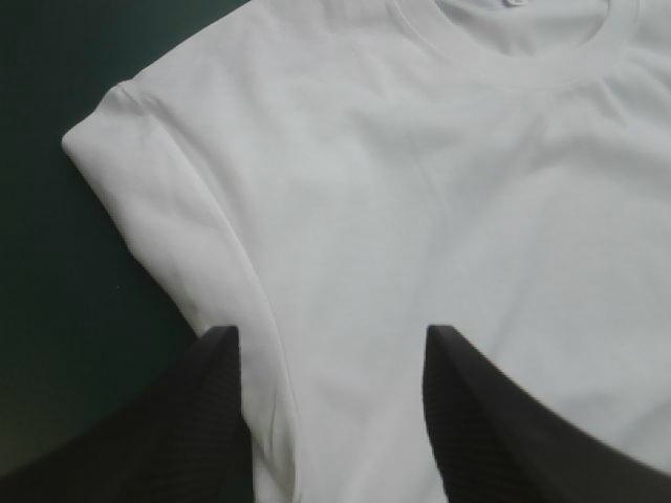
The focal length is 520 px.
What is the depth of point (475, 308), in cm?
27.4
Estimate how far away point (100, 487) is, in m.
0.060
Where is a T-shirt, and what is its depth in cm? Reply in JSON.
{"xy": [339, 177], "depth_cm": 27.3}
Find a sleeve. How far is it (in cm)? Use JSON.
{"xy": [173, 225], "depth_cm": 24.0}
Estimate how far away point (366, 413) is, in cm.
24.6
